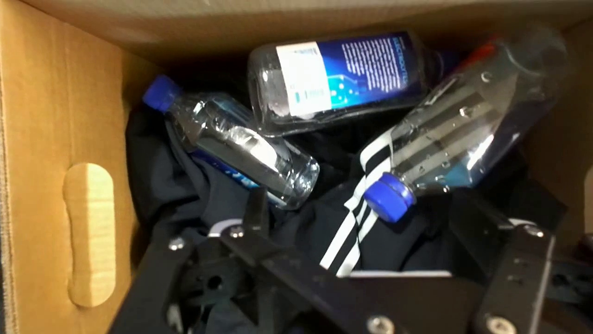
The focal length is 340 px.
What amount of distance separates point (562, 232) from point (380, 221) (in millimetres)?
136

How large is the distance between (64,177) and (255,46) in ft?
0.621

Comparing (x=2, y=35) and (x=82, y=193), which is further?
(x=82, y=193)

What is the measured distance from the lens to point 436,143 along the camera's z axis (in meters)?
0.233

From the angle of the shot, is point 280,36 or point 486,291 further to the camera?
point 280,36

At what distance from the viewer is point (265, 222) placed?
13.0 centimetres

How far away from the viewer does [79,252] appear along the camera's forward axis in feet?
0.796

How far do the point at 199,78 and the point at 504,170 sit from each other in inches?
10.75

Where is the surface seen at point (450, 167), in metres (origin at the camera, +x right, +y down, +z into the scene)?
(0.102, 0.000, 0.230)

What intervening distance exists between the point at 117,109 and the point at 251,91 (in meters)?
0.125

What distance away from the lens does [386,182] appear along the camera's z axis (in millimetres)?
237

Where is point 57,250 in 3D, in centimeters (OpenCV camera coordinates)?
(-16.3, 5.6, 23.0)

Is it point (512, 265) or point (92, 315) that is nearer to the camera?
point (512, 265)

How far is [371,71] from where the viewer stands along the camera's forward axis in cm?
24.7

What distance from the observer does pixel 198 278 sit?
0.361 feet

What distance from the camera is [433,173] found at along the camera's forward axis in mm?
234

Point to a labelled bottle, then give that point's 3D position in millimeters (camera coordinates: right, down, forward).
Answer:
(343, 79), at (32, -63, 243)

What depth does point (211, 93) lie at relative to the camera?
30.8 centimetres
